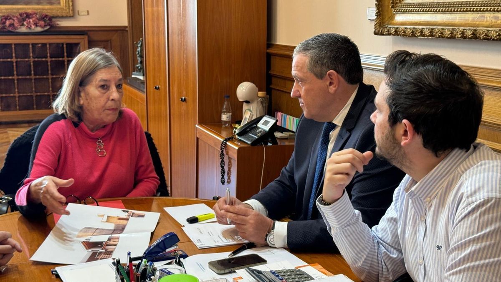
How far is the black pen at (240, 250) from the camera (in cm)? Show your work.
Edges: (227, 256), (255, 244)
Actual size across the line of sight ≈ 9.1 cm
Size in pixels = sqrt((255 - 227)^2 + (256 - 244)^2) = 30 px
Focal length ≈ 520 px
Distance from the camera = focal length * actual size / size in pixels = 520 * 9.1 / 30 = 157.7 cm
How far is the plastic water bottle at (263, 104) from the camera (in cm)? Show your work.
Edges: (262, 91), (266, 114)
Actual size across the line of sight ≈ 14.5 cm
Size in pixels = sqrt((266 - 262)^2 + (114 - 91)^2) = 23 px
Distance from the camera = focal length * actual size / size in pixels = 520 * 14.5 / 23 = 327.8 cm
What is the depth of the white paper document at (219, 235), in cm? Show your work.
Edges: (182, 227), (247, 241)
Actual size across the line of sight ≈ 21.9 cm
Size in pixels = sqrt((247 - 182)^2 + (241 - 227)^2) = 66 px
Distance from the camera = focal length * actual size / size in pixels = 520 * 21.9 / 66 = 172.5 cm
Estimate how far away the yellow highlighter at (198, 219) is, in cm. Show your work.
Edges: (186, 221), (214, 215)
Actual size across the line of sight ≈ 10.3 cm
Size in pixels = sqrt((214 - 186)^2 + (221 - 215)^2) = 29 px
Distance from the camera = focal length * actual size / size in pixels = 520 * 10.3 / 29 = 184.7 cm
